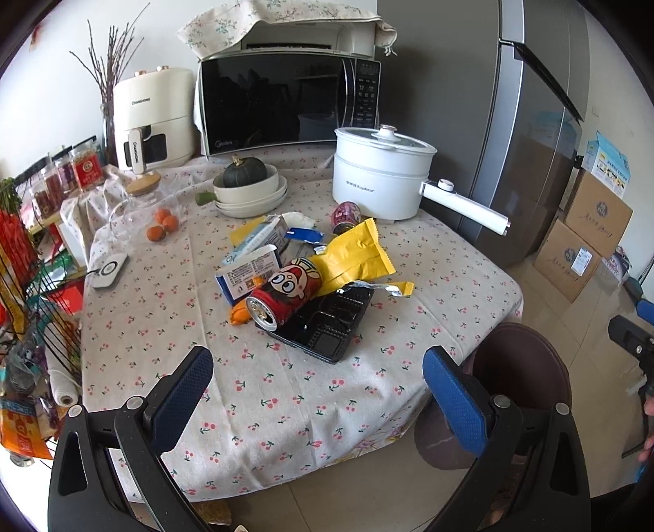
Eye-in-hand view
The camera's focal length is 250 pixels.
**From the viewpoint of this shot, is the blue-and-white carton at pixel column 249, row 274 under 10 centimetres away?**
No.

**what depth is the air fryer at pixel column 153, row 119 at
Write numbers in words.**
Forty-three centimetres.

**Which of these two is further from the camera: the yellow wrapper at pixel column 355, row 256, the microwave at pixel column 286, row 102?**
The microwave.

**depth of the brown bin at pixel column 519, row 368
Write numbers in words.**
Thirty-seven centimetres.

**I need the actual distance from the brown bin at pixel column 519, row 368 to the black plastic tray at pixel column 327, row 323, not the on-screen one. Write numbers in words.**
Forty-three centimetres.

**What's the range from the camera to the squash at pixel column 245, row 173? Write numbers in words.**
Forty-eight centimetres.

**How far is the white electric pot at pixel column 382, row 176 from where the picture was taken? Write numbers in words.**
Forty-six centimetres.

